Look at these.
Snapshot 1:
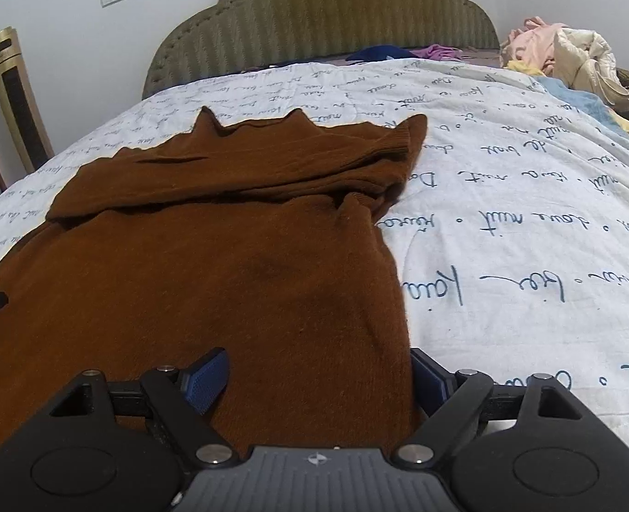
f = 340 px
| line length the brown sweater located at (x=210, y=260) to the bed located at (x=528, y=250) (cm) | 20.4 |
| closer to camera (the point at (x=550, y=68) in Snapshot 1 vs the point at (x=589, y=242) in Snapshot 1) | point at (x=589, y=242) in Snapshot 1 |
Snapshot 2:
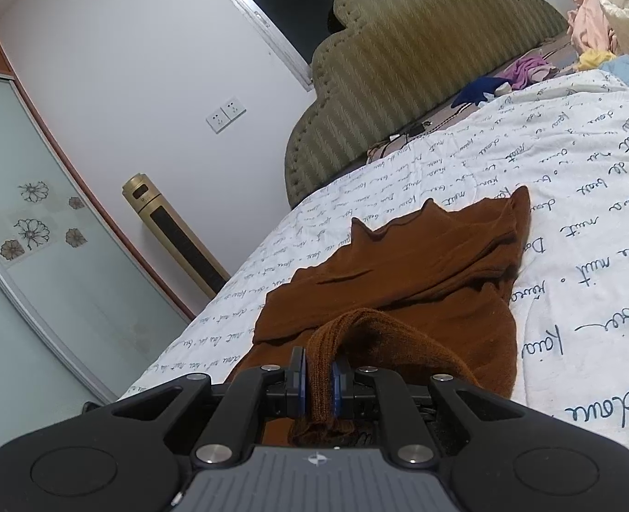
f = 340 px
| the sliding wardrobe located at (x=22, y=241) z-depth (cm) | 85.7 |
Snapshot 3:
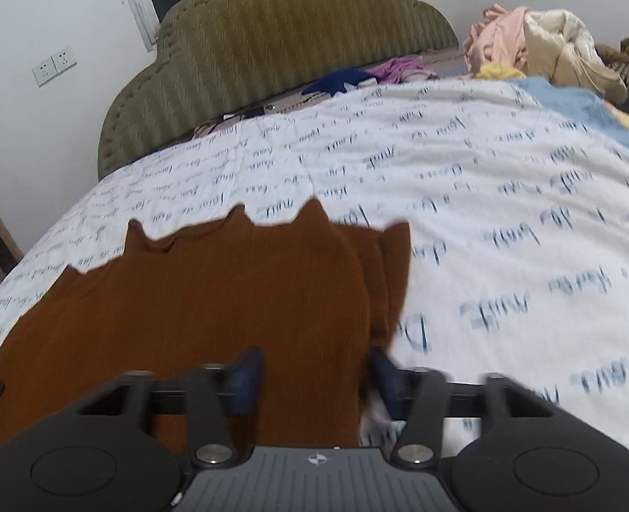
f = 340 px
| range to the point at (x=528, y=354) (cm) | 15.2 |
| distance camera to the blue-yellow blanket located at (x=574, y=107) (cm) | 37.8 |
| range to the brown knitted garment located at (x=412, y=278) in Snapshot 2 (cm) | 38.3 |
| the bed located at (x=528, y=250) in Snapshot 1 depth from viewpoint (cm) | 19.1 |
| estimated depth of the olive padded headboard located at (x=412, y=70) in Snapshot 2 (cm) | 142.4 |
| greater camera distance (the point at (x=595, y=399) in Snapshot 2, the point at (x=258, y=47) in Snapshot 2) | point at (x=258, y=47) in Snapshot 2 |
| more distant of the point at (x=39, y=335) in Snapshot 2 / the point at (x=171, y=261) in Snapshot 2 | point at (x=171, y=261) in Snapshot 2 |
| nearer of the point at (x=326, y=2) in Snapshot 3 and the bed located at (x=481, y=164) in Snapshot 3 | bed located at (x=481, y=164) in Snapshot 3 |
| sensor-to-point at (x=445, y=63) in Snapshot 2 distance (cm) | 142.2 |
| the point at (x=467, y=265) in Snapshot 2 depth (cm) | 33.1 |
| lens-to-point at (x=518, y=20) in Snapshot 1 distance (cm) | 154.3 |
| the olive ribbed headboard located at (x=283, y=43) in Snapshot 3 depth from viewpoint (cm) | 128.6 |
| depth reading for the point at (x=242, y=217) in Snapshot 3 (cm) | 34.1 |
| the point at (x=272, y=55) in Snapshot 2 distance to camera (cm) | 140.8 |
